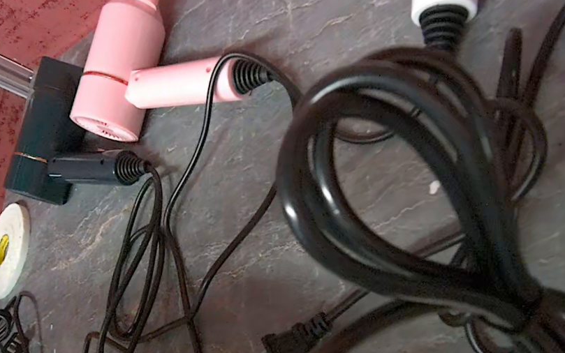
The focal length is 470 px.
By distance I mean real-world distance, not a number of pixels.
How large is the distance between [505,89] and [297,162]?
7.11 inches

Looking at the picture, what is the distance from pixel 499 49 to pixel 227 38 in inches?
9.28

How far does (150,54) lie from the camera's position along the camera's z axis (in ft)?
1.51

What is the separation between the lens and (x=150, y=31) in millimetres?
461

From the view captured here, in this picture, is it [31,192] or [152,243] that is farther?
[31,192]

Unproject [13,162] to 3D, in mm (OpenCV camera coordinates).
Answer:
(-304, -14, 507)

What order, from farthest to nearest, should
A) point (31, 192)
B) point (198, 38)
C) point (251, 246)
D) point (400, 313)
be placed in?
point (31, 192) → point (198, 38) → point (251, 246) → point (400, 313)

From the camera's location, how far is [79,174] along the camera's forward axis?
468 millimetres

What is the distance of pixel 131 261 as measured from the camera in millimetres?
410

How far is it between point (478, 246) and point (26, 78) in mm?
855

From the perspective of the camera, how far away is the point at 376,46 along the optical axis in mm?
317

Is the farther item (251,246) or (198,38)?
(198,38)

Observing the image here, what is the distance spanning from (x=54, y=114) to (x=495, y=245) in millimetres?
526

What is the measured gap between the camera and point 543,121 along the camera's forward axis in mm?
239

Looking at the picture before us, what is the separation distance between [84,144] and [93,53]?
14.0 centimetres

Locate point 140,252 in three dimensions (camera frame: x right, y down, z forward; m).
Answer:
(-0.127, 0.064, 0.404)

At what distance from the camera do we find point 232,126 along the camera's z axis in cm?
38.6

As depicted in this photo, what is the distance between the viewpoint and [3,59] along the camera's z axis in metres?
0.76

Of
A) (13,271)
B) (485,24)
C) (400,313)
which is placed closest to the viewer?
(400,313)

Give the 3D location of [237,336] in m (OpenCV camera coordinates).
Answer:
(-0.032, 0.104, 0.316)

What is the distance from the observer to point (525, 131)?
0.23 m

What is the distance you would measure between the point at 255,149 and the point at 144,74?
13.6 centimetres

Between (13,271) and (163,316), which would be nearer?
(163,316)
